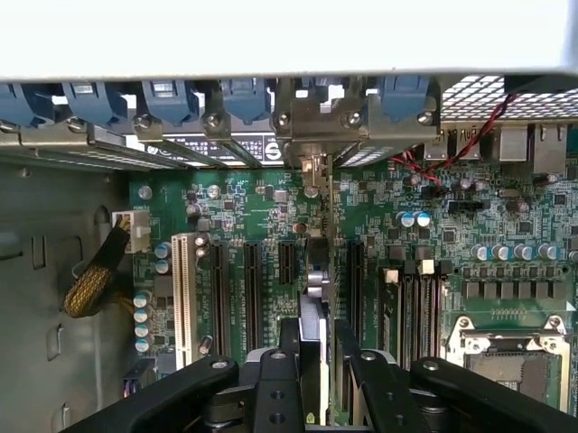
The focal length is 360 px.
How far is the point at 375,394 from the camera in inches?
3.29

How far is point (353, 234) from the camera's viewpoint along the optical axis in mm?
214

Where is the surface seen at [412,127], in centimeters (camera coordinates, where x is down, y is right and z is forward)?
(-2.7, 3.6, 10.2)

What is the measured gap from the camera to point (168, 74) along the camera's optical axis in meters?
0.06

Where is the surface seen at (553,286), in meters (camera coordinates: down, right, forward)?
(0.039, 0.157, 0.209)

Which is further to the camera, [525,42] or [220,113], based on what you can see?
[220,113]

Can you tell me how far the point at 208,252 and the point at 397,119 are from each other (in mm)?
147

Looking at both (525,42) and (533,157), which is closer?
(525,42)

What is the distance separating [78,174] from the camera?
0.577 feet

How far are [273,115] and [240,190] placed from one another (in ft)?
0.38

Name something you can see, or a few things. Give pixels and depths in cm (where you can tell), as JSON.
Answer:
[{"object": "CPU socket", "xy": [506, 361], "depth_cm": 21.6}, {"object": "gpu", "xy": [313, 292]}]

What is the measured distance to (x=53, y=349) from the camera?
0.518 ft

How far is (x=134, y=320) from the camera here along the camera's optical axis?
22.7cm

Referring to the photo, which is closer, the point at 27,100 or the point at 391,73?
the point at 391,73

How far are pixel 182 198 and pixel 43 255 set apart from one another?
8.0 cm

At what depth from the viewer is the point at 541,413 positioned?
0.08m

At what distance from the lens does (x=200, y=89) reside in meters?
0.10

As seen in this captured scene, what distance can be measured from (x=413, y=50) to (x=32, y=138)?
10.6cm
